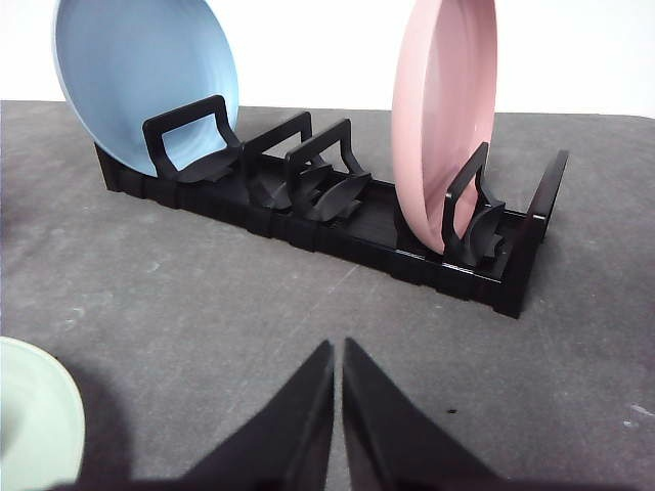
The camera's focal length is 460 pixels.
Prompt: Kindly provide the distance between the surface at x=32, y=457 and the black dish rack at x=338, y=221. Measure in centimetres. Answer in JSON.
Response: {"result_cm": 26.3}

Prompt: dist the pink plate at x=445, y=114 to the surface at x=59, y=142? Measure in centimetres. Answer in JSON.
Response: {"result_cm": 47.2}

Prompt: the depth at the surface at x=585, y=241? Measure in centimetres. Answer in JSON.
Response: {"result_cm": 39.3}

